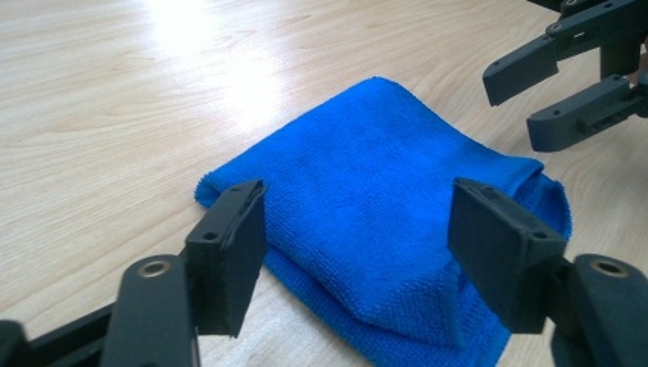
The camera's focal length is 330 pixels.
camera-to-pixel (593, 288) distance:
0.058m.
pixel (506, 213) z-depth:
0.078m.
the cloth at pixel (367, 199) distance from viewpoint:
0.172m.
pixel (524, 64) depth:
0.192m.
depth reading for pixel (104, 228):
0.164m.
